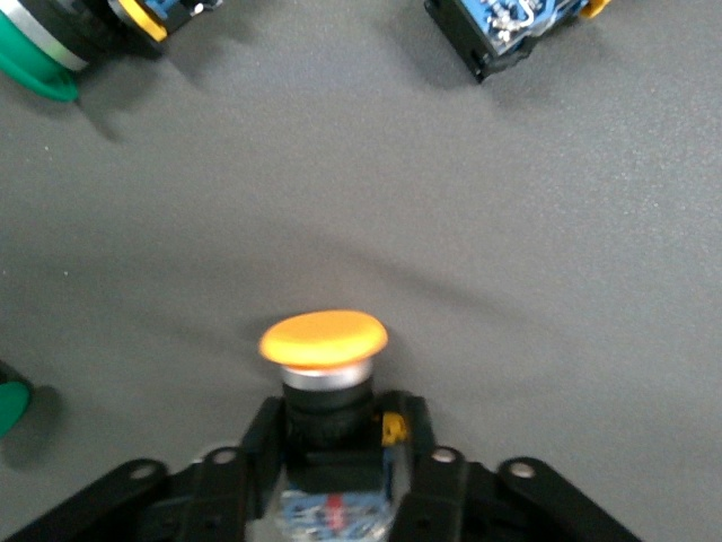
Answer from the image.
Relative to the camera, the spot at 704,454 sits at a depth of 6 inches.
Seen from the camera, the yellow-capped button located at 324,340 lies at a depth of 5 inches.
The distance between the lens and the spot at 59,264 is 6 inches.
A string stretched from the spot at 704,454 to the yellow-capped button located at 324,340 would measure 6 inches.
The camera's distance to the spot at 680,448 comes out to 6 inches.
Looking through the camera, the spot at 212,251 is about 6 inches away.
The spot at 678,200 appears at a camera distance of 6 inches.
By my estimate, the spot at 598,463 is 6 inches from the camera.
